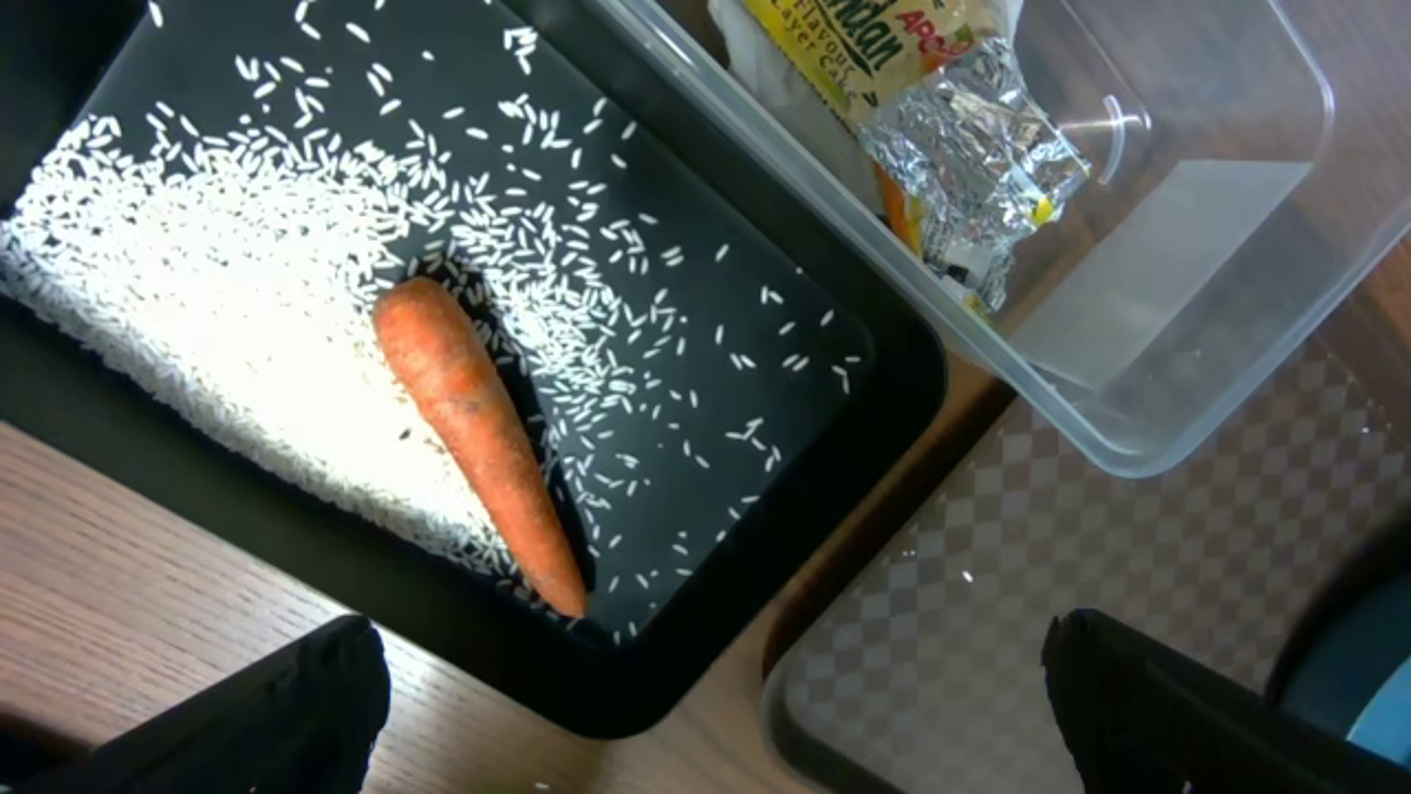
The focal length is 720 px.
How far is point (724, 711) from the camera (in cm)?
31.3
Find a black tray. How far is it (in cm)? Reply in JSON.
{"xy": [605, 687], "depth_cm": 28.3}
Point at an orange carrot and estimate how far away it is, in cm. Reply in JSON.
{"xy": [428, 340], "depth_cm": 21.8}
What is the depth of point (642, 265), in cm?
24.8
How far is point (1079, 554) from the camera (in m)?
0.314
